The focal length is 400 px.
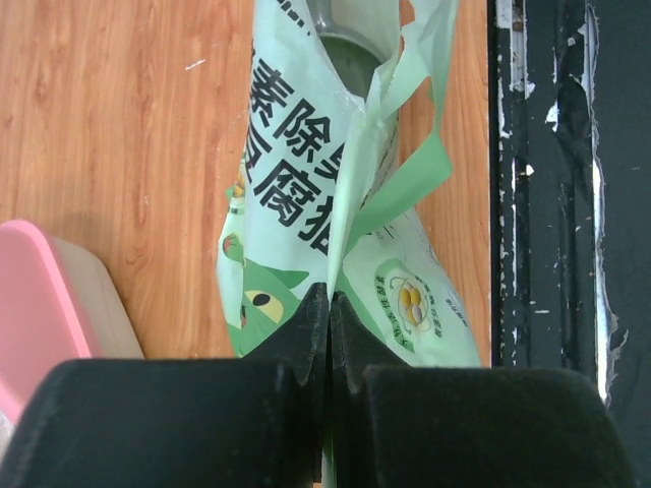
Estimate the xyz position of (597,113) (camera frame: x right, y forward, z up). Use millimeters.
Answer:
(189, 278, 95)

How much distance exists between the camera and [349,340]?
0.09m

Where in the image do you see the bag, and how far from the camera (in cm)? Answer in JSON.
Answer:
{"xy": [306, 194], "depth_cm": 19.7}

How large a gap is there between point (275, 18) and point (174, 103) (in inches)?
11.97

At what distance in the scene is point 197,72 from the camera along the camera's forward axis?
0.42 m

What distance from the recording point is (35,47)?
53.4cm

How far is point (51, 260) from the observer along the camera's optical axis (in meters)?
0.36

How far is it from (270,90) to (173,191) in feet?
0.92

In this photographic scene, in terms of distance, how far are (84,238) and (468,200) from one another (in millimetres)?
431

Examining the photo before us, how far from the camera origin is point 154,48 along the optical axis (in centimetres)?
45.0

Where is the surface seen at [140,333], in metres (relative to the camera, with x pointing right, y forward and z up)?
(-0.204, 0.423, -0.092)

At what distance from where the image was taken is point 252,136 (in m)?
0.19

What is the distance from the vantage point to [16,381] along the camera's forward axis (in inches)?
11.58

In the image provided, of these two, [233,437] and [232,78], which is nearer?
[233,437]

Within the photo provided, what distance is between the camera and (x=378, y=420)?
0.03 metres

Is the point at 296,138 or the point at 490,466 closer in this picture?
the point at 490,466

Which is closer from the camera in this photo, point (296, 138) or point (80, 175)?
point (296, 138)

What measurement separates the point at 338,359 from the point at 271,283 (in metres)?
0.14
